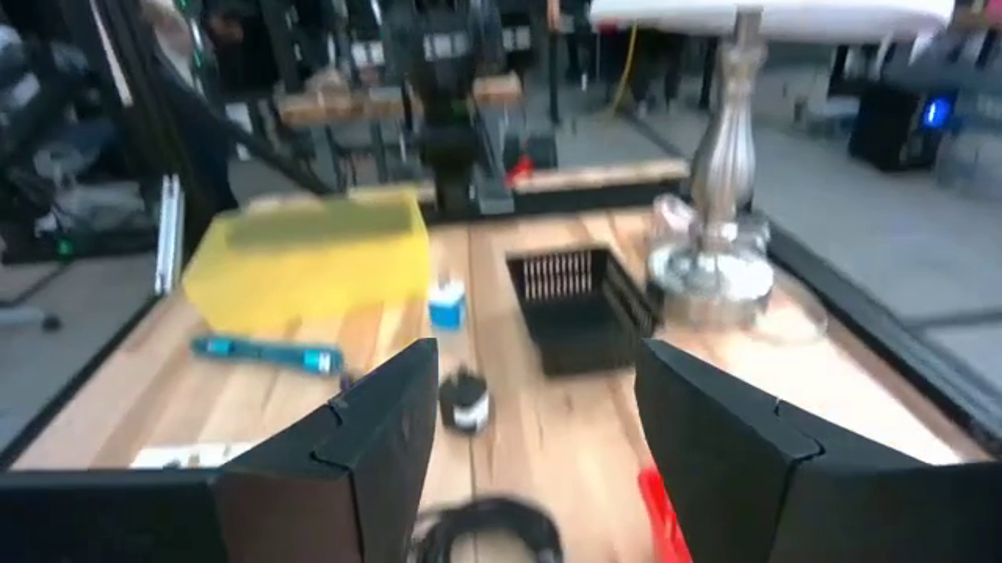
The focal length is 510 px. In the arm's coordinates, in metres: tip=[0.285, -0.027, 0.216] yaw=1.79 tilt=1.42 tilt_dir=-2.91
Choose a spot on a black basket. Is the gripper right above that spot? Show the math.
Black basket: at (589, 315)
Where the gripper would land: below the picture
Error right in the picture ≈ 0.060 m
Error up in the picture ≈ 0.355 m
Picture right, in the arm's axes = (cos(yaw), sin(yaw)) = (cos(1.79), sin(1.79)) = (-0.217, 0.976)
Picture up, in the arm's axes = (-sin(yaw), cos(yaw)) = (-0.976, -0.217)
Move = error right × picture right + error up × picture up = 0.060 × (-0.217, 0.976) + 0.355 × (-0.976, -0.217) = (-0.359, -0.018) m
Goal = tip + move = (0.285, -0.027) + (-0.359, -0.018) = (-0.074, -0.045) m
Distance to move = √((-0.359)² + (-0.018)²) = 0.359 m
Lined up (within 0.02 m)? 0.359 ≥ 0.02, so no
